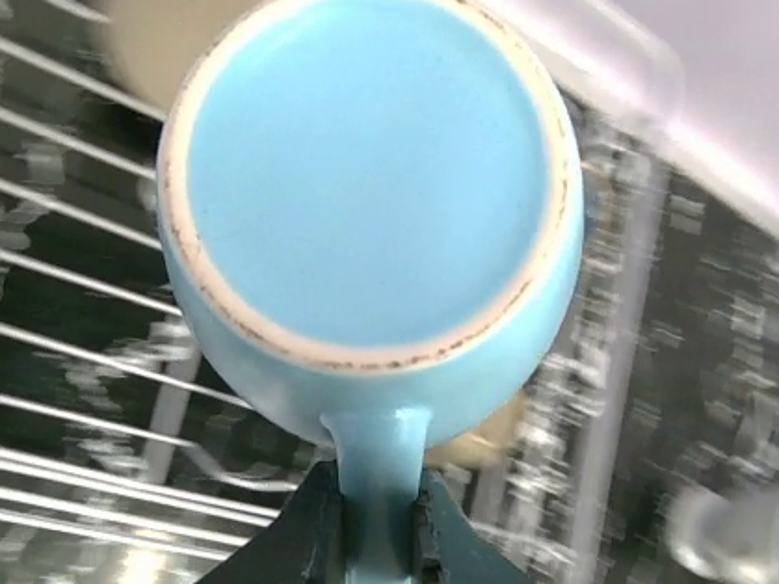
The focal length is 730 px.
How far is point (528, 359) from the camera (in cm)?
11.1
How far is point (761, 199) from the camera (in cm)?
61.0
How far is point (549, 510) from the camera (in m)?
0.49
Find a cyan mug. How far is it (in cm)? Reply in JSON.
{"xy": [370, 177], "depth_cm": 9.6}
